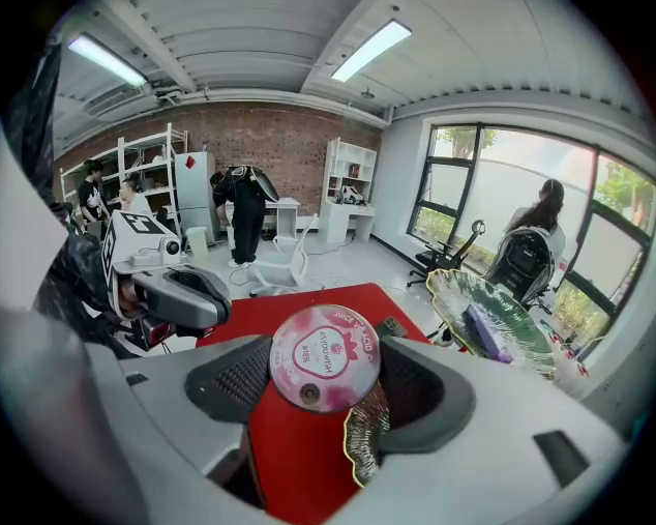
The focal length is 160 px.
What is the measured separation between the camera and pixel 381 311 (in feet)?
1.602

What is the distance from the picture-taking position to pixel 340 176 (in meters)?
2.879

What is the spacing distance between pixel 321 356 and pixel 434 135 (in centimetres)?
369.6

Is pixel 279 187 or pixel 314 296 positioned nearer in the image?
pixel 314 296

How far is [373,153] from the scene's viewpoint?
2839 mm

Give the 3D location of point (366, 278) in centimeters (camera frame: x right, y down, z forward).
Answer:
(54.5, 21.9, 216.2)

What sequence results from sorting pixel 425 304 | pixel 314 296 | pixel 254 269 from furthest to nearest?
pixel 425 304
pixel 254 269
pixel 314 296

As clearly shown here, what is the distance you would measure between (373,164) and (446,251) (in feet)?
7.520

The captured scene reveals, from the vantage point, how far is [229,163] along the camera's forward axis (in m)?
2.272

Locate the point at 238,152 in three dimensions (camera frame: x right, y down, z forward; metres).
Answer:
(-1.610, -1.983, 2.242)

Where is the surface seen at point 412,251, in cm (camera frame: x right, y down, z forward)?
(156.3, -20.9, 270.2)

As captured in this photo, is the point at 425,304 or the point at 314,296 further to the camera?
the point at 425,304

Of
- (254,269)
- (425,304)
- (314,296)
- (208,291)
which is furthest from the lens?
(425,304)

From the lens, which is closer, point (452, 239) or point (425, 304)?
point (425, 304)

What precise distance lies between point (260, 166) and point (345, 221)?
193.5cm

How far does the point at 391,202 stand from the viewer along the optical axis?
302.5cm

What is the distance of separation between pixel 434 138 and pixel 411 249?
2171 mm

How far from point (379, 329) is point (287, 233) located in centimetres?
271.4

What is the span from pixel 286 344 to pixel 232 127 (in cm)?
349.4

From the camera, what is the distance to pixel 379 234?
3.457 meters

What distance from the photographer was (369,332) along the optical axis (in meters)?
0.090

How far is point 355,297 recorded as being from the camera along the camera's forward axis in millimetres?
533

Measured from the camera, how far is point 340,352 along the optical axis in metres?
0.082
